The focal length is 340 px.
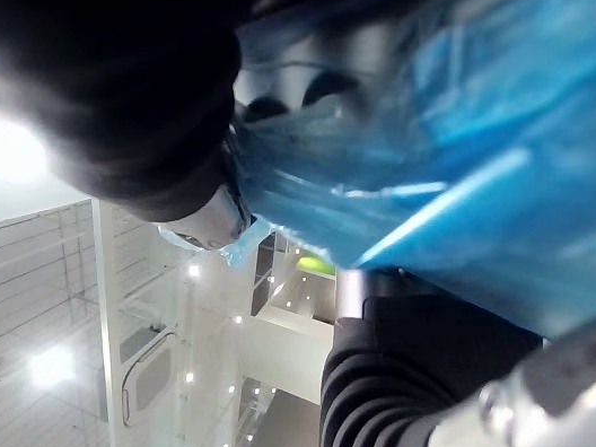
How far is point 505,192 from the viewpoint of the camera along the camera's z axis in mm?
161

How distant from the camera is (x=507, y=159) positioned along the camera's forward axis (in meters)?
0.157

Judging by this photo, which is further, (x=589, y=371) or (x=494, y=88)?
(x=494, y=88)

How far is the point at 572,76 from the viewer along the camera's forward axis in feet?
0.481

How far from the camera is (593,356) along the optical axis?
0.103m

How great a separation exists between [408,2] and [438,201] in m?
0.097

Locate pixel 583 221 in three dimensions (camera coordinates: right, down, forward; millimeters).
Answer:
(121, -1, 157)

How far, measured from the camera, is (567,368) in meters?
0.111

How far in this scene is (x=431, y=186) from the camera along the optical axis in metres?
0.175

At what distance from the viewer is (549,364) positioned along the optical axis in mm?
114

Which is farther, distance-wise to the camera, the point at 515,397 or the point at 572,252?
the point at 572,252

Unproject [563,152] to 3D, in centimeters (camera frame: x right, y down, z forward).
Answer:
(11.0, -2.9, 15.2)

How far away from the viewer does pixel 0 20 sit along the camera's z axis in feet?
0.347

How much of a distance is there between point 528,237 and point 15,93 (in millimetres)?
230

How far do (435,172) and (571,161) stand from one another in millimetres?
51

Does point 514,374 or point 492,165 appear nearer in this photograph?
point 514,374

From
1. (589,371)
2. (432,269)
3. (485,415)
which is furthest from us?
(432,269)

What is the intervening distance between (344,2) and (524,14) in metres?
0.080

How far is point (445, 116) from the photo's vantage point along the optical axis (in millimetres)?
175

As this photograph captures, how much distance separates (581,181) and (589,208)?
0.041ft

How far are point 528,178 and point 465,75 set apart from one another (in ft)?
0.177

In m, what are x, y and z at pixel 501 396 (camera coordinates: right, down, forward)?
(0.071, 0.061, 0.127)

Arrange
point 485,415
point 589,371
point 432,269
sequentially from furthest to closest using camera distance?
point 432,269
point 485,415
point 589,371
